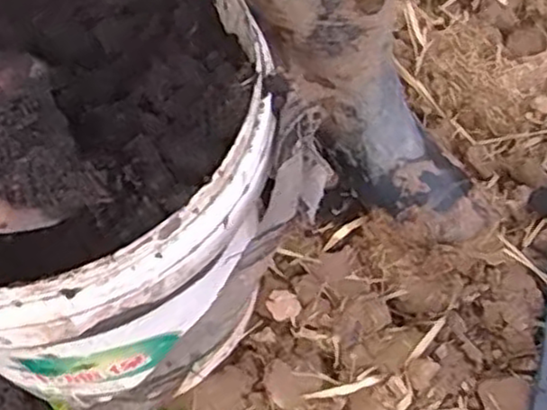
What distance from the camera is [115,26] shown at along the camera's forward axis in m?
0.426

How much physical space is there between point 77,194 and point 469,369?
0.389m

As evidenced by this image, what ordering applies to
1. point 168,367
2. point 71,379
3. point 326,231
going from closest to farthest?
point 168,367 < point 71,379 < point 326,231

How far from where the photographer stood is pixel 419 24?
0.743 m

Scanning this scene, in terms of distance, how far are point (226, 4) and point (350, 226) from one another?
260 mm

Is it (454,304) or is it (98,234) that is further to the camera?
(454,304)

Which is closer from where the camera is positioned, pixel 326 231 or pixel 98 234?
pixel 98 234

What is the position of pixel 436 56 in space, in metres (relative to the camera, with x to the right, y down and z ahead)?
(0.165, -0.150, 0.715)

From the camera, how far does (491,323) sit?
0.605 meters

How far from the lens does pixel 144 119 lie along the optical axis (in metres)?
0.397

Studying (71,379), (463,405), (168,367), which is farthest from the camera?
(463,405)

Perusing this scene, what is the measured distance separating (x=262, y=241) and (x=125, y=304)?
0.072m

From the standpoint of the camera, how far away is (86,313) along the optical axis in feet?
1.128

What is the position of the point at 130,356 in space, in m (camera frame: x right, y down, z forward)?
(-0.086, 0.092, 0.445)

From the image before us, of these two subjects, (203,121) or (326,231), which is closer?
(203,121)

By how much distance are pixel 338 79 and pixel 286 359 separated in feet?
0.757

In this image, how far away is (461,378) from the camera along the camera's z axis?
0.579 meters

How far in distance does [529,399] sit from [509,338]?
0.208 ft

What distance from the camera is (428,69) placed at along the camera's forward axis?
70.8 centimetres

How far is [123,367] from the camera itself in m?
0.453

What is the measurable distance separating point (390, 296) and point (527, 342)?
120 mm

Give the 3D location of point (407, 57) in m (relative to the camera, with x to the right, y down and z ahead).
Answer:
(0.137, -0.150, 0.722)

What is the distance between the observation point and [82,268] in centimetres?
32.8
